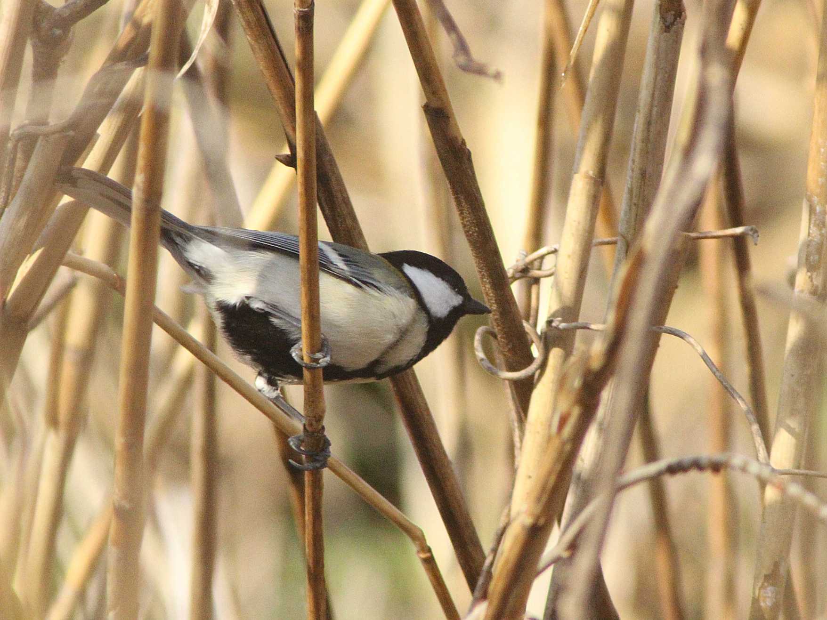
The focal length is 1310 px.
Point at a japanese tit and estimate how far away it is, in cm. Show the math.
Pixel: (268, 295)
Edges: (60, 189), (448, 336)
Span in the image = sqrt((448 - 60)^2 + (336 - 189)^2) = 415 px
Actual span ≈ 14.1 cm
Depth = focal length * actual span / span in the image = 1310 * 14.1 / 415 = 44.5 cm
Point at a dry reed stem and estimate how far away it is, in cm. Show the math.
Pixel: (539, 160)
Edges: (528, 317), (548, 4)
Span in the image = sqrt((548 - 528)^2 + (317 - 4)^2) = 314 px
Actual span ≈ 9.7 cm
Depth = focal length * actual span / span in the image = 1310 * 9.7 / 314 = 40.5 cm
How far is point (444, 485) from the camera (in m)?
0.38
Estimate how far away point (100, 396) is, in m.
0.47
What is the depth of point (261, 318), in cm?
44.7
